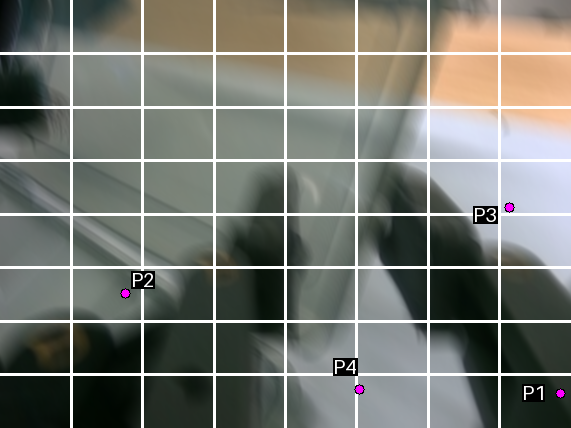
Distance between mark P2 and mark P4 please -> 4.1 inches
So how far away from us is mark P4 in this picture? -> 4.7 inches
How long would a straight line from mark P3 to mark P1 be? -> 4.2 inches
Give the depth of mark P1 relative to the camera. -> 1.7 inches
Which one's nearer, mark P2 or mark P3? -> mark P3
